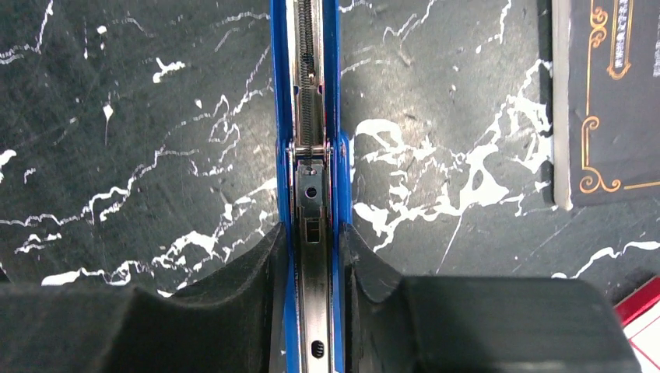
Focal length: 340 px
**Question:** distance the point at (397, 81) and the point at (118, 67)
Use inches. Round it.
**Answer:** 5

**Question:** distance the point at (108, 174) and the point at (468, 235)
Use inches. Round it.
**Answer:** 7

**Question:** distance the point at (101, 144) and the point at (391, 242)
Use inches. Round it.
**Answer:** 6

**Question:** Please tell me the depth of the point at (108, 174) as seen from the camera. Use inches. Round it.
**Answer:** 6

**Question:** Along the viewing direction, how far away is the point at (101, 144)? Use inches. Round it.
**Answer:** 6

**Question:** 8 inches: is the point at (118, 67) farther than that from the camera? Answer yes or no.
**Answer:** no

